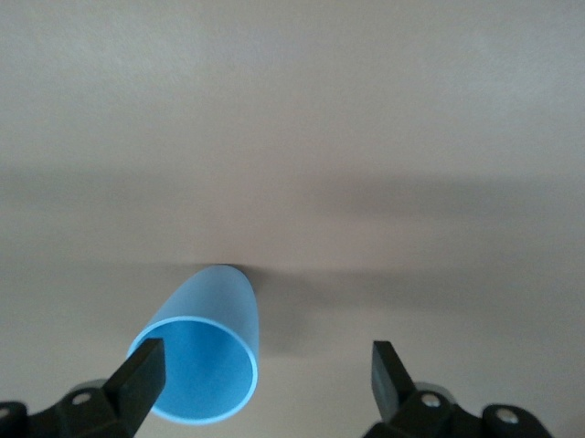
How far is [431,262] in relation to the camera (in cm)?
30.0

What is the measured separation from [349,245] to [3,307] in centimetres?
31.8

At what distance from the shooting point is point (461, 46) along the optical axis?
252 millimetres

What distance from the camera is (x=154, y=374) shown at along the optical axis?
0.14 meters

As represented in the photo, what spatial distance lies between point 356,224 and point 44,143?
10.15 inches

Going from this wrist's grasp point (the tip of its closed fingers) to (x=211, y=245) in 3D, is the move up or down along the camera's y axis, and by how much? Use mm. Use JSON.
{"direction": "up", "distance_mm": 39}

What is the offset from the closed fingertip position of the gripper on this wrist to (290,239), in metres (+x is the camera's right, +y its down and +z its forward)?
(0.007, -0.044, 0.133)

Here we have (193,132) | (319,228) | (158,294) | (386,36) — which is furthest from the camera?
(158,294)

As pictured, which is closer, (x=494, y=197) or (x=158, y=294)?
(x=494, y=197)

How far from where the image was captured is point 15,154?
28.0 centimetres

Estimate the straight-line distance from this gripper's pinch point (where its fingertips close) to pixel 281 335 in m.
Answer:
0.17

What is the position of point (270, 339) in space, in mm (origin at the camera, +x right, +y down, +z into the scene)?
(-23, 110, 325)

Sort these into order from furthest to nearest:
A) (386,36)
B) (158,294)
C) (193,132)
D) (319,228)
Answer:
1. (158,294)
2. (319,228)
3. (193,132)
4. (386,36)

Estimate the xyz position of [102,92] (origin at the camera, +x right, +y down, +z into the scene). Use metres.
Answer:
(-0.145, -0.097, 0.265)

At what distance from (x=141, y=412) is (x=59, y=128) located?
0.24 meters

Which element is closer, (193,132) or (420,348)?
(193,132)

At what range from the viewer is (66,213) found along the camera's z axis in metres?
0.29

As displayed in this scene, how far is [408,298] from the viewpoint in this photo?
31.1 cm

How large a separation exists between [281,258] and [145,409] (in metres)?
0.18

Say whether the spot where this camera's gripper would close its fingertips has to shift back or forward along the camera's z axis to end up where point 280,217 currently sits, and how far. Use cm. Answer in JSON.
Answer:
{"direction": "forward", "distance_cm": 12.7}

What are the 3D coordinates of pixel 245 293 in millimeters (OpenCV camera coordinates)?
(-38, 56, 271)

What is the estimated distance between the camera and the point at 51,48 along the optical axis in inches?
10.11

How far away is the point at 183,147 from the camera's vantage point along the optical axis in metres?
0.28

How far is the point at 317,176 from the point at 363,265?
3.42 inches

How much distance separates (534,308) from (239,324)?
26.5 centimetres

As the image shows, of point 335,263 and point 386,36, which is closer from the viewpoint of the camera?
point 386,36

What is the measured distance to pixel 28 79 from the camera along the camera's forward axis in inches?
10.36
